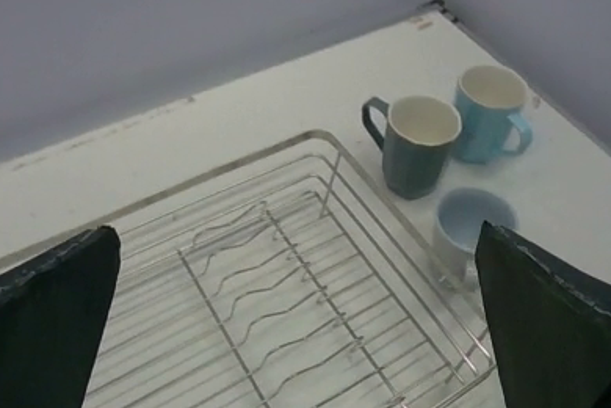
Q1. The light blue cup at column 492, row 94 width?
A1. 7.1 centimeters.

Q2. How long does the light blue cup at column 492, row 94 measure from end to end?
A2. 11.7 centimeters.

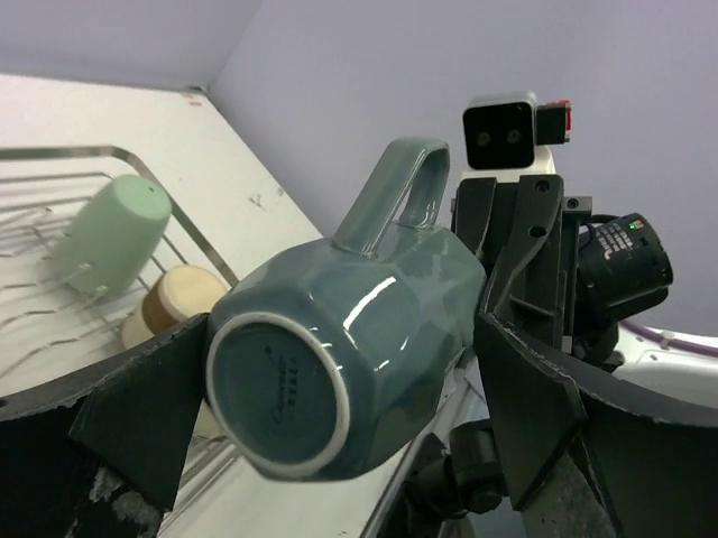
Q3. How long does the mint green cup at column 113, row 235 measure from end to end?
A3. 12.2 centimeters.

